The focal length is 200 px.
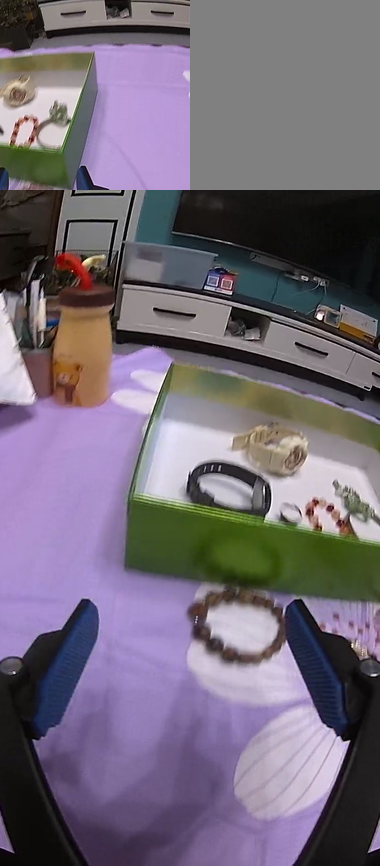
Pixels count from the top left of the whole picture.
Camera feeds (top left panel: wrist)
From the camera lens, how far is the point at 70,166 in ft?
0.61

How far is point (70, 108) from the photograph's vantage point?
1.054 feet

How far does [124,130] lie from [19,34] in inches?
66.54

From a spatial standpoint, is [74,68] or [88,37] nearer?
[74,68]

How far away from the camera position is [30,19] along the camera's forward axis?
6.053ft

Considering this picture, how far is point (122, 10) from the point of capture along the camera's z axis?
178.3 cm

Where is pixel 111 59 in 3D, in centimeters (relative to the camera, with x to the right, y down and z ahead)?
(4.1, -8.3, 45.8)

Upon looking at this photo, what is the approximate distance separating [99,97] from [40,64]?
0.12 metres

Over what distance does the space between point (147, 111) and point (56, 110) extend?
0.15 m

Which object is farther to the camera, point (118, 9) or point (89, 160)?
point (118, 9)

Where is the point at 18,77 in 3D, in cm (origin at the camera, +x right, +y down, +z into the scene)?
(-14.9, -3.6, 36.9)

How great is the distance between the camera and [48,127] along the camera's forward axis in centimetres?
28.6

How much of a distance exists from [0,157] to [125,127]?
17.8cm

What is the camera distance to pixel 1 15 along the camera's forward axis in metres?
1.76

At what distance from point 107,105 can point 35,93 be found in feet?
0.46

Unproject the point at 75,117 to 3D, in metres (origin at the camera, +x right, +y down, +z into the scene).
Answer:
(-0.020, 0.023, 0.199)

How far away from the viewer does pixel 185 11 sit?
164.0 centimetres

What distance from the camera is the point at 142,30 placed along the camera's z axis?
1823 mm

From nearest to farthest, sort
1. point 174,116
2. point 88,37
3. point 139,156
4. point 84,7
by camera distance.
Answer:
point 139,156 → point 174,116 → point 84,7 → point 88,37

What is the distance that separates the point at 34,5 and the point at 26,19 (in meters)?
0.17

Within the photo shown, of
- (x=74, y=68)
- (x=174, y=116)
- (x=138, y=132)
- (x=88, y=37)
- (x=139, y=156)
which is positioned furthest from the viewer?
(x=88, y=37)

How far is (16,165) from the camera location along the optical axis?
0.624ft
